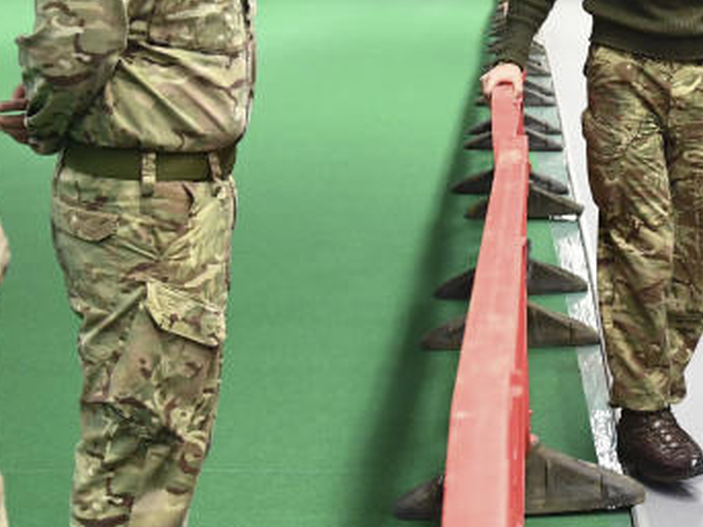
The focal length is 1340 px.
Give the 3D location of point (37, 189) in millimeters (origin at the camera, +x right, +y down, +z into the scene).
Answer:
(-1613, -400, 7356)

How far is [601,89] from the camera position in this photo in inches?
139

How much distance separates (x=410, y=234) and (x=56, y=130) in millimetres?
3932

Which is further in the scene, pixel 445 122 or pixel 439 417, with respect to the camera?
pixel 445 122

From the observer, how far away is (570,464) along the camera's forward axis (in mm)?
3505

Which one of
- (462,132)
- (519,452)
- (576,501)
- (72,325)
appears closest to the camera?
(519,452)

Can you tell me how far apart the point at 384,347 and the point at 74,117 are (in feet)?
8.22

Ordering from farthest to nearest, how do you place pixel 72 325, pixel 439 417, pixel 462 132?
1. pixel 462 132
2. pixel 72 325
3. pixel 439 417

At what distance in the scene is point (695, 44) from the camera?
3485 millimetres

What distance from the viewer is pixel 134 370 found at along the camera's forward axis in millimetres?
2511

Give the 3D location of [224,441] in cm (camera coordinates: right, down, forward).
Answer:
(-36, 51, 407)

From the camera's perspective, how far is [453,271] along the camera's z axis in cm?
572

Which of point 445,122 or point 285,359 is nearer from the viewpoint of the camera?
point 285,359

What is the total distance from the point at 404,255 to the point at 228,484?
7.85 feet

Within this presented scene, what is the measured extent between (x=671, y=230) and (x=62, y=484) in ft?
5.75

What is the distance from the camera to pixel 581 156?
25.6 ft

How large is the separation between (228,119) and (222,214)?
0.63 ft

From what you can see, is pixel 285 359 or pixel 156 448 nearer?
pixel 156 448

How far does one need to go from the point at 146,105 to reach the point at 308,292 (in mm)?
3120

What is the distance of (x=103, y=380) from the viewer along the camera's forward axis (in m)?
2.53

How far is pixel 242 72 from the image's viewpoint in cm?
257

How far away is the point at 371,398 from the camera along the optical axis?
14.3 feet

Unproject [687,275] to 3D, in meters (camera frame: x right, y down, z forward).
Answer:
(0.94, 0.04, 3.71)
